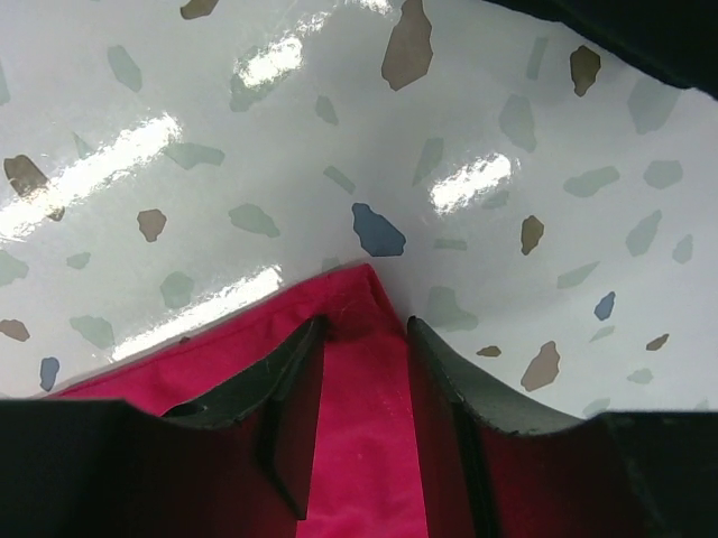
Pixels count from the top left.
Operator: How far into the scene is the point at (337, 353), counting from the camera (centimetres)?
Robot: About 15.6 centimetres from the camera.
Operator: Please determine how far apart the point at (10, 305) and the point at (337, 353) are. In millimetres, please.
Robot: Just about 111 millimetres.
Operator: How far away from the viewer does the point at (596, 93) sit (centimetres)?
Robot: Close to 12.4 centimetres.
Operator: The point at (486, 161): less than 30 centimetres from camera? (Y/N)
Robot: Y
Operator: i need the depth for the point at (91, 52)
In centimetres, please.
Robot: The depth is 11.6 centimetres.
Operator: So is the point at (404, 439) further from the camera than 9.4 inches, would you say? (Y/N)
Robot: N
